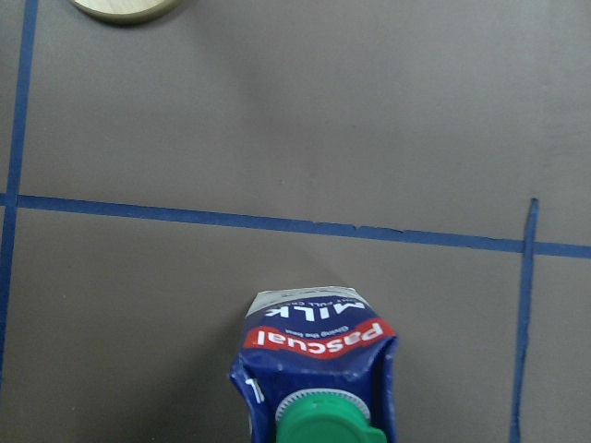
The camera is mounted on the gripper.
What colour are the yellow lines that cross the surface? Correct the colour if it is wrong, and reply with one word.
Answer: Blue
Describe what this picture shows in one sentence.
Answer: A Pascual milk carton with a green cap stands on a grey-brown surface marked with blue lines, with part of a pale round object at the top left.
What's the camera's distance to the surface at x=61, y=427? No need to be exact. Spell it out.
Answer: Thirty-two centimetres.
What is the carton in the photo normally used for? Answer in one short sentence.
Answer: It is used for storing and pouring milk.
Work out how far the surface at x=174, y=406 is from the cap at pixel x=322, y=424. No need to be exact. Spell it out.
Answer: Twenty-two centimetres.
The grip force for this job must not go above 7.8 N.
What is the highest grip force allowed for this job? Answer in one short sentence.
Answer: The highest grip force allowed is 7.8 N.
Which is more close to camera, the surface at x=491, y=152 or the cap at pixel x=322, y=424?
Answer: The cap at pixel x=322, y=424.
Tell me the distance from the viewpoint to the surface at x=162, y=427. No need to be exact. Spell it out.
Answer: Thirty-two centimetres.
